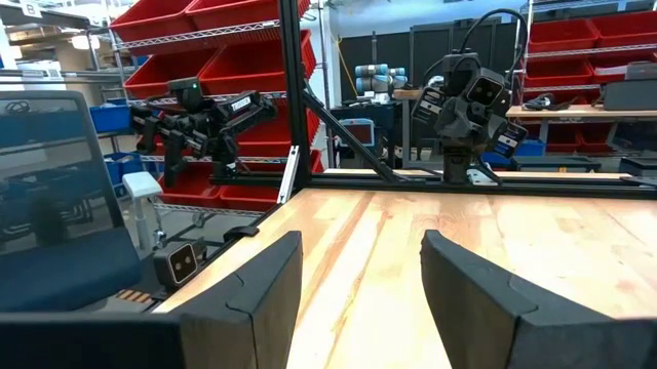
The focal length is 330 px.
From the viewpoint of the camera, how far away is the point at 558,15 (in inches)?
129.61

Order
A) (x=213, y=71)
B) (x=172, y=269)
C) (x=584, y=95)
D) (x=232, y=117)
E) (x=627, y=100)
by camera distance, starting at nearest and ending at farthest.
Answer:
1. (x=172, y=269)
2. (x=232, y=117)
3. (x=213, y=71)
4. (x=627, y=100)
5. (x=584, y=95)

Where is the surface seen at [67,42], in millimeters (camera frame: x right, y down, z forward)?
(-3189, -1750, 3975)

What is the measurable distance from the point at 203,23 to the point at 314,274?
1760mm

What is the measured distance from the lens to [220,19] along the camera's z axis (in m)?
1.712

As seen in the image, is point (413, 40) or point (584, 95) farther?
point (413, 40)

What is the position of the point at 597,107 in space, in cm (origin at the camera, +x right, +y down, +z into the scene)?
(221.5, -66.0, 271.5)

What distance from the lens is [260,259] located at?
3.12 inches

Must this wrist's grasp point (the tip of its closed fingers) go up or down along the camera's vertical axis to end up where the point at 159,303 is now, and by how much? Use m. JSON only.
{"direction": "down", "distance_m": 0.126}

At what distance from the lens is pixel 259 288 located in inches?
2.57

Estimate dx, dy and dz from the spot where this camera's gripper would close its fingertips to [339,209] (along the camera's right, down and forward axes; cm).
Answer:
(0.8, 2.9, 57.3)

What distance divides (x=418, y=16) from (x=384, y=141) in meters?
2.363

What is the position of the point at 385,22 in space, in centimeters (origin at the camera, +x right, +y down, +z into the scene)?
(73.7, -220.5, 441.3)

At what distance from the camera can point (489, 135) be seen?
51.6 cm

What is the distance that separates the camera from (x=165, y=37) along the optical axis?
1866mm

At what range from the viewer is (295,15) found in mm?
744

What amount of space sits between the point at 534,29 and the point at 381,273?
3908 millimetres

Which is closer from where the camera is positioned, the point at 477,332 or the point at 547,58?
the point at 477,332

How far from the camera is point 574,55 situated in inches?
125.23

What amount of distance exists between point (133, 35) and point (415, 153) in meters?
2.444

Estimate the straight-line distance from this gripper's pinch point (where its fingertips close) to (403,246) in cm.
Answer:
42.3

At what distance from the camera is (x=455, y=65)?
0.581 m

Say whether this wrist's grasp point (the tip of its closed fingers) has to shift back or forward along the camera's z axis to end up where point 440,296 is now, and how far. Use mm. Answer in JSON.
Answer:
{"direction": "back", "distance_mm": 21}

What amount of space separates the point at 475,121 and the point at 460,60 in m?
0.117

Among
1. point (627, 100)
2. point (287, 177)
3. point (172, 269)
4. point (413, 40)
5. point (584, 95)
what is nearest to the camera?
point (172, 269)

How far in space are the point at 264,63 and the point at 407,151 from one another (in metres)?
1.585

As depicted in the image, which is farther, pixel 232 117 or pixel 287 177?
pixel 232 117
